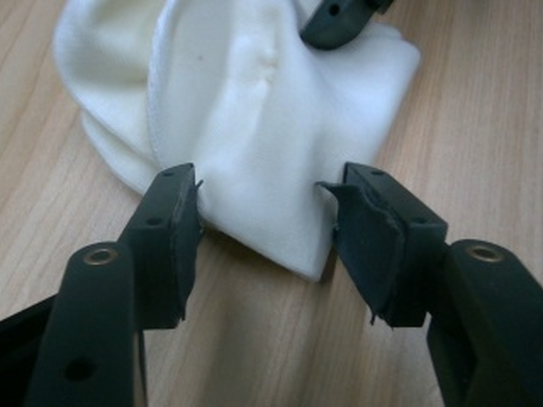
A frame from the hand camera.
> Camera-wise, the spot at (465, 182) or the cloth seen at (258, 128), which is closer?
The cloth seen at (258, 128) is in front.
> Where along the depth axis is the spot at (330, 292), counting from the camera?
The camera is 10.4 cm from the spot at (330, 292).
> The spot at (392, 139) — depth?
Estimated at 12.5 cm.
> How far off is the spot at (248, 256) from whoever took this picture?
The camera is 10.8 cm from the spot at (248, 256).
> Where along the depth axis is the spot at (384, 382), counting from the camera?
About 9.4 cm from the camera.
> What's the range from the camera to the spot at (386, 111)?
Close to 10.6 cm.
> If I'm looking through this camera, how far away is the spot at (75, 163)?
Roughly 12.0 cm from the viewpoint.
